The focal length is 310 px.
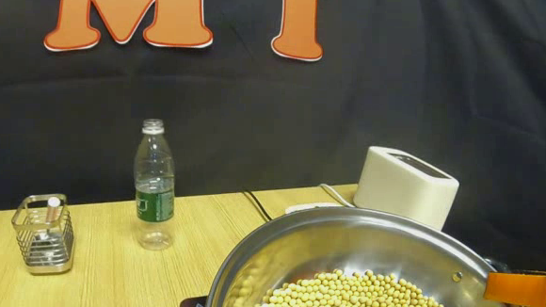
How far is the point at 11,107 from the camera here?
474mm

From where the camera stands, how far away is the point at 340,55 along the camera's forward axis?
811 mm

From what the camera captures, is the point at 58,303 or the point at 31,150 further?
the point at 31,150

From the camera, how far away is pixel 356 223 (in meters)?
0.275

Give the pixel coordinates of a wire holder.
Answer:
(43, 234)

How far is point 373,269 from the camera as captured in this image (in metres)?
0.283

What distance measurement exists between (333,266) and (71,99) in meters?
0.618

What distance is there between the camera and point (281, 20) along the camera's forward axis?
2.305ft

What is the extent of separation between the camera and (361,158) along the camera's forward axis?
989mm

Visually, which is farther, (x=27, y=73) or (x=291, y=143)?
(x=291, y=143)

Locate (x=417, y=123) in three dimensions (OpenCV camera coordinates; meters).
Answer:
(0.553, -0.147, 1.040)

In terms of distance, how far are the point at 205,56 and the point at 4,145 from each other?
528 mm

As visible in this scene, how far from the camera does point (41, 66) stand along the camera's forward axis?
1.585 ft

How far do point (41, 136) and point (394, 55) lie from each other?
41.12 inches

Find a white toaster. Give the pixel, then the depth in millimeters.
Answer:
(407, 185), 544 millimeters

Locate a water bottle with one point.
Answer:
(154, 183)

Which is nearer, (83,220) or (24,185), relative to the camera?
(83,220)

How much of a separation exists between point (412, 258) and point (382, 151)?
40.2cm

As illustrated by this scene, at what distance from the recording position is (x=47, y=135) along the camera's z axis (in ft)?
1.759

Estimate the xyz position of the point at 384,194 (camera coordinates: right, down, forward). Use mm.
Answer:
(239, 83, 599)
